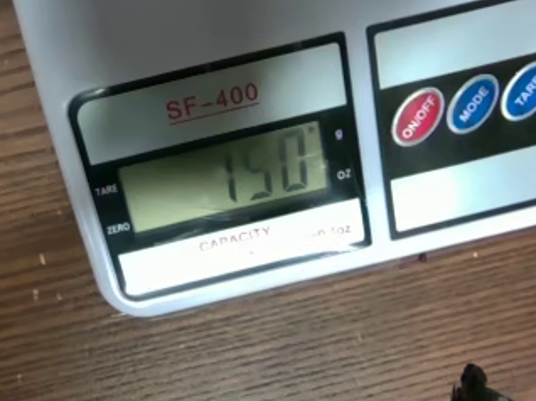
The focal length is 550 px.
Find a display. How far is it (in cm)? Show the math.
Location: (255, 171)
Opposite edges: (127, 201), (322, 155)
Apparent size = √((322 − 127)² + (201 − 155)²) = 200 px
Physical size ≈ 5.1 cm
Distance from the camera = focal length × physical size / apparent size = 550 × 5.1 / 200 = 14.0 cm
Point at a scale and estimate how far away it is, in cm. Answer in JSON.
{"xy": [319, 122], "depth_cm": 13.7}
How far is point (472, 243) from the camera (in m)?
0.165
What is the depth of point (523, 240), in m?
0.165
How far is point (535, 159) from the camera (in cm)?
14.4
